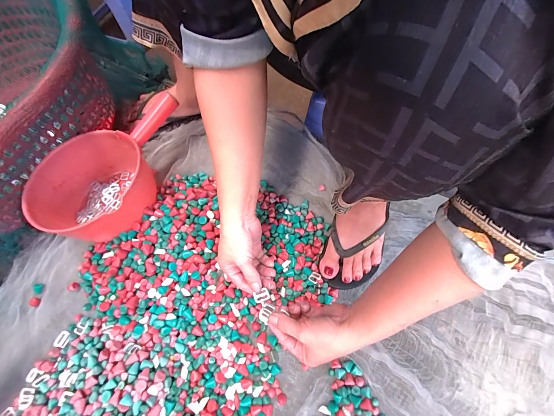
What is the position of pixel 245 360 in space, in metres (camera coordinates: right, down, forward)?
(-0.047, 0.232, 0.425)

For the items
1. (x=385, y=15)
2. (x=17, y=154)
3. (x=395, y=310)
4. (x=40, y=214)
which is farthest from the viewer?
(x=40, y=214)

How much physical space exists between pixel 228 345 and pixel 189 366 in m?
0.063

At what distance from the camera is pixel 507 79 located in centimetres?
13.2

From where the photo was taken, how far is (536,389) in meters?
0.375

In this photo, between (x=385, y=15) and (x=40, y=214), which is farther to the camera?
(x=40, y=214)

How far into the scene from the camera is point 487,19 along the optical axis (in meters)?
0.121

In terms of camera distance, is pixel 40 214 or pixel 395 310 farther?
pixel 40 214

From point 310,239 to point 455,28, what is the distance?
395 mm

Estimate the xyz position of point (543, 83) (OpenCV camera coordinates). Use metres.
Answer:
(0.132, -0.062, 0.138)

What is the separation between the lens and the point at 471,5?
121mm

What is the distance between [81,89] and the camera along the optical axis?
486 mm

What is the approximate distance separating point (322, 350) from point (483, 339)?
26.5 cm

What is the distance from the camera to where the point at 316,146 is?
0.530m

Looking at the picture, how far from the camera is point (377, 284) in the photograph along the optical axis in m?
0.334

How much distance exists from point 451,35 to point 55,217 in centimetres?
59.9

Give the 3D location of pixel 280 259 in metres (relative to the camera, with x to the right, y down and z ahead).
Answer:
(0.007, 0.088, 0.477)

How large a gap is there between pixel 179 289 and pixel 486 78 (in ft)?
1.465

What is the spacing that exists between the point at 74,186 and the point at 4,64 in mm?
360

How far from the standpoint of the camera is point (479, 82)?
13.4 cm

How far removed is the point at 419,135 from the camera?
0.163 meters

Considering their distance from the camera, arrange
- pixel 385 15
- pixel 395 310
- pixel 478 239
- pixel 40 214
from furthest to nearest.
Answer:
1. pixel 40 214
2. pixel 395 310
3. pixel 478 239
4. pixel 385 15

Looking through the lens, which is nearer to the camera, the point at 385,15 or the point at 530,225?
the point at 385,15
